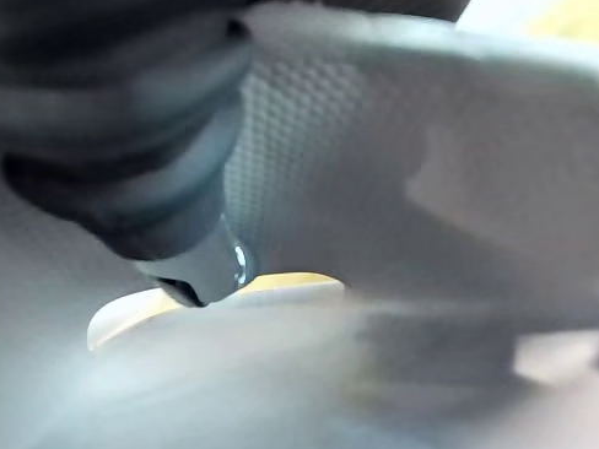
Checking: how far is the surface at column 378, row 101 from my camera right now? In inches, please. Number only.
2.6
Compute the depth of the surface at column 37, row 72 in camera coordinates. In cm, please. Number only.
3.9
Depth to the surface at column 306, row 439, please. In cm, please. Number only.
9.6
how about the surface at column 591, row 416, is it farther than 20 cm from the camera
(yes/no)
No.
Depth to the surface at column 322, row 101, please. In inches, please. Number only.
2.6
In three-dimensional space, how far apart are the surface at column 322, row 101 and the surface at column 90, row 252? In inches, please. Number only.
2.3
